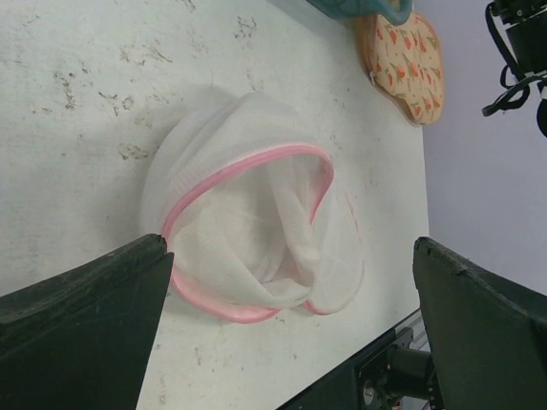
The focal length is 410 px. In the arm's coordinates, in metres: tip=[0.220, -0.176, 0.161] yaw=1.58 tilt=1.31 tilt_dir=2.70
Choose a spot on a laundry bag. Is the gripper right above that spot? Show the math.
Laundry bag: pixel (247, 206)
Where the gripper would land: (64, 249)
Error right in the picture ≈ 0.150 m
Error up in the picture ≈ 0.043 m
Picture right, in the arm's axes = (cos(yaw), sin(yaw)) = (cos(1.58), sin(1.58)) = (-0.009, 1.000)
Picture up, in the arm's axes = (-sin(yaw), cos(yaw)) = (-1.000, -0.009)
Move = error right × picture right + error up × picture up = 0.150 × (-0.009, 1.000) + 0.043 × (-1.000, -0.009) = (-0.044, 0.150) m
Target = tip + move = (0.220, -0.176) + (-0.044, 0.150) = (0.176, -0.026) m
Length of the move = √((-0.044)² + 0.150²) = 0.156 m
Lined up (within 0.02 m)? 0.156 ≥ 0.02, so no
